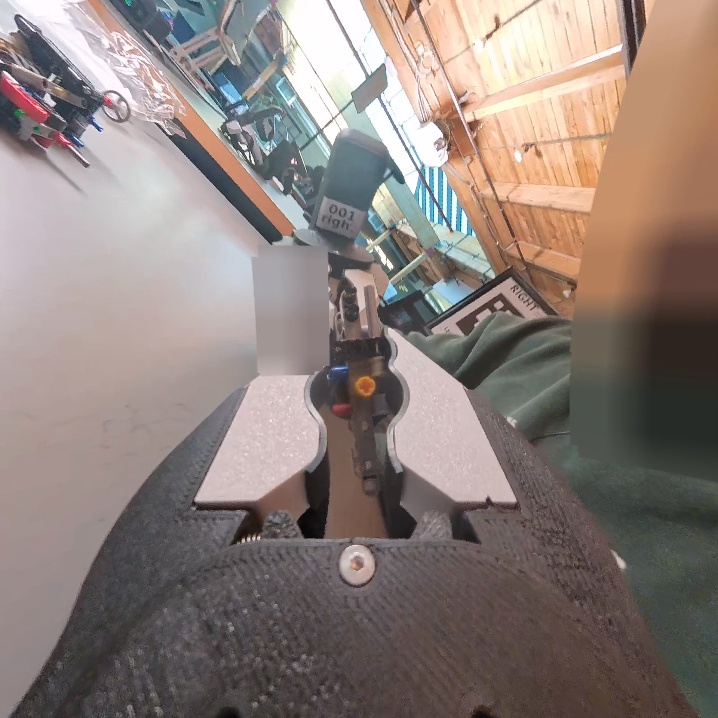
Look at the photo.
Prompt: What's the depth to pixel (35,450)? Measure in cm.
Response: About 10.6 centimeters from the camera.

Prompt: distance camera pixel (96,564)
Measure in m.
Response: The depth is 0.054 meters.

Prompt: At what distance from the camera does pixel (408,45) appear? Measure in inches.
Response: Maybe 160.6 inches.

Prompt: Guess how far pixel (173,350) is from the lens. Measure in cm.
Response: 19.6 centimeters or so.

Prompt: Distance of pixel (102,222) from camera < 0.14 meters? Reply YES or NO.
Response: NO

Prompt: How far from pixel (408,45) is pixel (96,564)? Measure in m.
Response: Around 5.923 meters.

